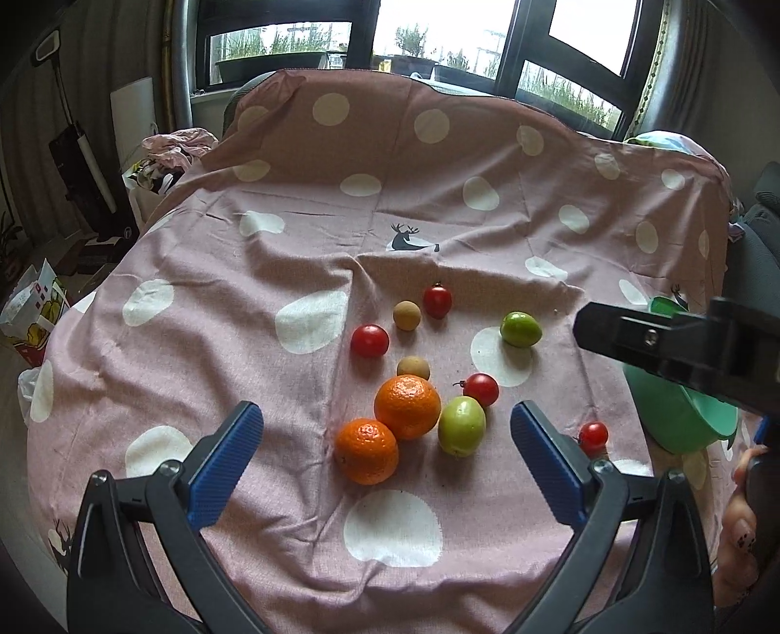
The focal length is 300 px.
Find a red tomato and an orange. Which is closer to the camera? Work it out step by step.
Red tomato: at (369, 340), depth ≈ 24.0 cm
Orange: at (407, 404), depth ≈ 18.7 cm
Compare the depths: 18.7 < 24.0
Closer: orange
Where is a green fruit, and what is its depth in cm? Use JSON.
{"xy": [461, 421], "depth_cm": 18.9}
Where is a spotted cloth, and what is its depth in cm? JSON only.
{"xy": [347, 190], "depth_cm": 43.9}
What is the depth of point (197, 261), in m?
0.285
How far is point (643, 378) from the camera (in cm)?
22.0
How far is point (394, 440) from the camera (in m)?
0.175
